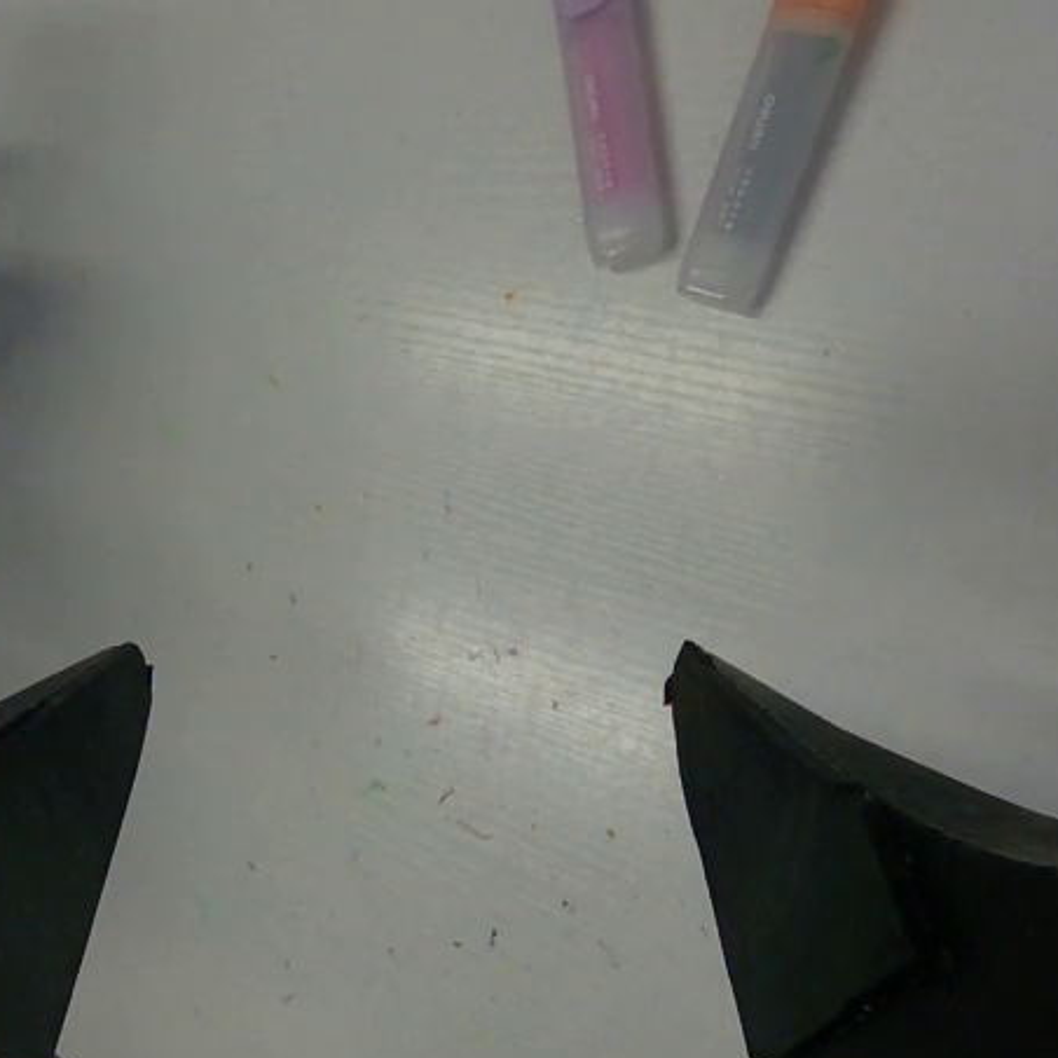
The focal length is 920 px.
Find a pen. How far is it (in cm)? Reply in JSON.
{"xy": [738, 235], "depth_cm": 26.1}
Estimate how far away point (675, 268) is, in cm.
27.9
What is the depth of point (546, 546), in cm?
30.6
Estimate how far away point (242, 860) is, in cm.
38.9
